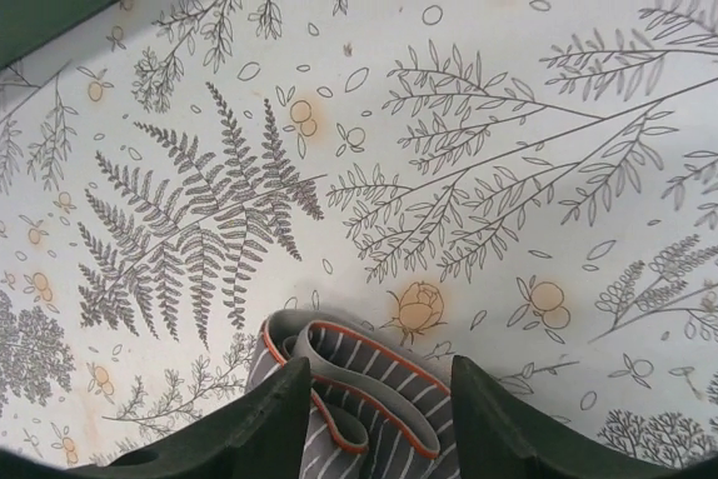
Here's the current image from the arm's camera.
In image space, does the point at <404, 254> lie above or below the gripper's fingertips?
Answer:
above
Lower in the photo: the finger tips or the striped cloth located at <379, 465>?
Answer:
the striped cloth located at <379, 465>
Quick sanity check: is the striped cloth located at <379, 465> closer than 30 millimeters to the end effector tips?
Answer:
no
